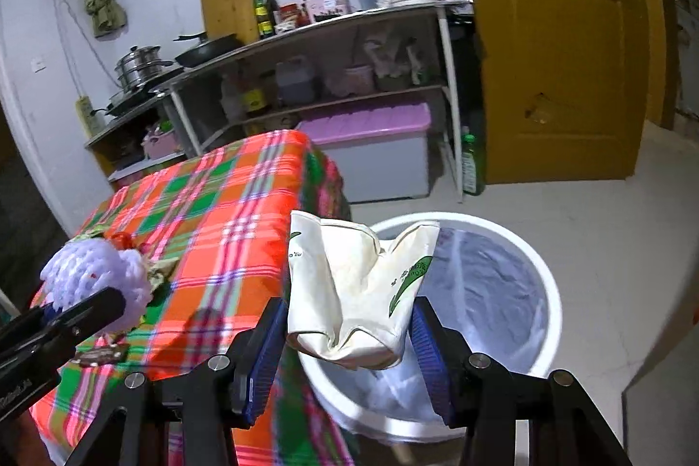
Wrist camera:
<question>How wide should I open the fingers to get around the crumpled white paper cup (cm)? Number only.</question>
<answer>5.2</answer>
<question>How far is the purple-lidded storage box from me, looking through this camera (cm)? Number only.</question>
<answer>102.0</answer>
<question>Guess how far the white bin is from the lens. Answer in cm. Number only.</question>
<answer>23.9</answer>
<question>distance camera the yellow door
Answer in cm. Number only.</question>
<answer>69.0</answer>
